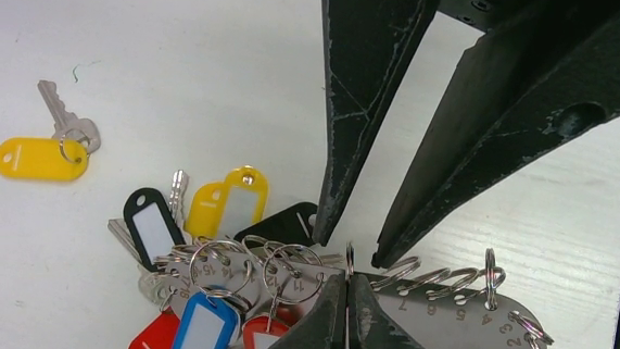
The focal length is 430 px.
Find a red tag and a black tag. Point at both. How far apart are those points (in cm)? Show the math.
Red tag: pixel (150, 346), depth ~ 19.5 cm
Black tag: pixel (155, 233), depth ~ 20.8 cm
Difference across the image ~ 5.2 cm
Depth difference = 20.8 - 19.5 = 1.3 cm
Distance = sqrt(difference across the image**2 + depth difference**2) = sqrt(5.2**2 + 1.3**2) = 5.4 cm
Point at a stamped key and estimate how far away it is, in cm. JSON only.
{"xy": [76, 128], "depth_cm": 22.0}
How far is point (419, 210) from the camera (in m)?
0.11
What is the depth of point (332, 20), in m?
0.07
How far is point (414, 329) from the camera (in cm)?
15.1
